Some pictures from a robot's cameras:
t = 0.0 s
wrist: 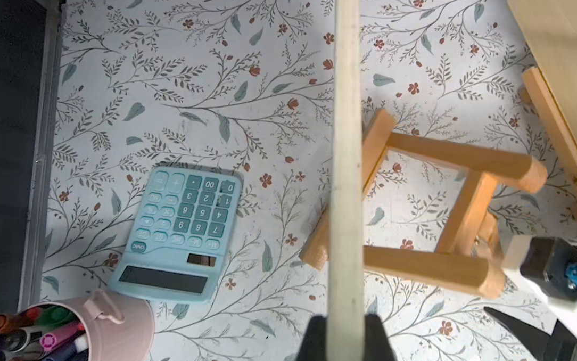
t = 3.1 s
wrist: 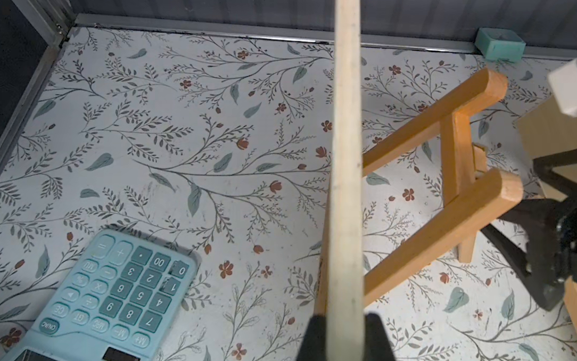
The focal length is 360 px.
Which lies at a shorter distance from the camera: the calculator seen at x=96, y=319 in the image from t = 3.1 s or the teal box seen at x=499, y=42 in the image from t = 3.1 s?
The calculator
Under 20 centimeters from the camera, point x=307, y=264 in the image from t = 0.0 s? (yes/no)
No
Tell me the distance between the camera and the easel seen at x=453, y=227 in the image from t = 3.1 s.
20.8 centimeters
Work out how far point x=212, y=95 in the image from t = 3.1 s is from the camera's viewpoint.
52.2 centimeters
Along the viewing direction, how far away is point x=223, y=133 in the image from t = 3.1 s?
49.9 centimeters
